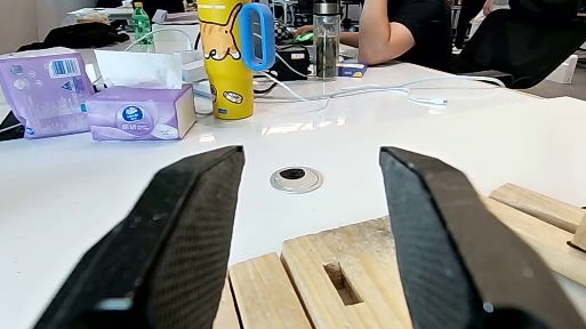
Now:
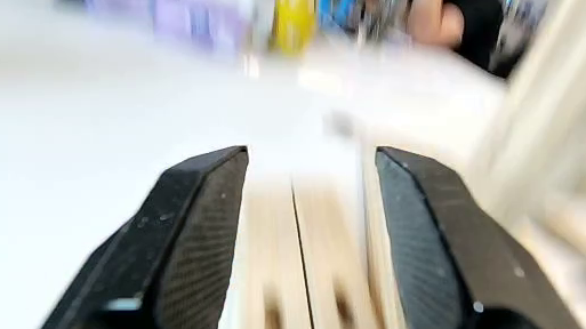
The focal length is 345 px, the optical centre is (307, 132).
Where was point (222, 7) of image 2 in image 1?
[151, 98]
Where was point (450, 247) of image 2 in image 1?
on the gripper
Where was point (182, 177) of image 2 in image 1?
on the gripper
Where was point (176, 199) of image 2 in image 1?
on the gripper
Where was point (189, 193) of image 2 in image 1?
on the gripper
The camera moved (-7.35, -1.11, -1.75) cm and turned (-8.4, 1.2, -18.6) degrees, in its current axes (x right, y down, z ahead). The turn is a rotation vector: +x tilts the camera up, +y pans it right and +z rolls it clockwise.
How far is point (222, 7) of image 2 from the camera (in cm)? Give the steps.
In image 1: (151, 98)
Lens distortion: small
With the camera's turn undone = (151, 98) rotated by (8.4, -1.2, 18.6) degrees = (165, -6)
Disparity in x = 165 − 222 = -57 px
Pixels from centre = 165 − 307 = -142 px
Depth = (focal length × move right − pixels from centre × move ahead) ÷ disparity = (345 × (-7.35) − (-142) × (-1.75)) ÷ (-57) = (-2535.75 − 248.5) ÷ (-57) = -2784.25 ÷ (-57) = 48.8 cm
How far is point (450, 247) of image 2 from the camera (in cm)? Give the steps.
In image 1: it moves with the camera, so can't triangulate
Depth by eye ≈ 5.6 cm
